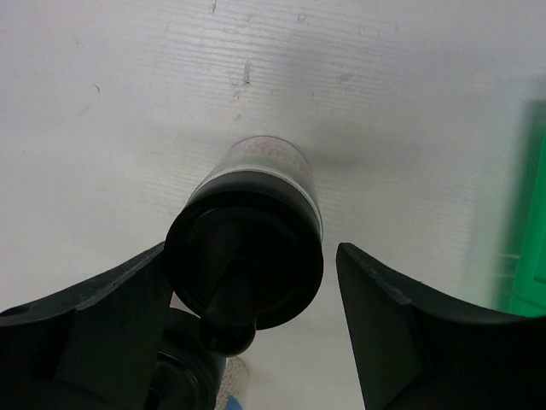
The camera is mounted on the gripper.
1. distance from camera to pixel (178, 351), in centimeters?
14.7
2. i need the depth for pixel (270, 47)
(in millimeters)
195
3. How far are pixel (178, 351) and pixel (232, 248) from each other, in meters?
0.063
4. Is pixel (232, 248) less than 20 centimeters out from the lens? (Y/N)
Y.
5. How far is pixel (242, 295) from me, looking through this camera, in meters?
0.100
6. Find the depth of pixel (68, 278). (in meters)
0.263
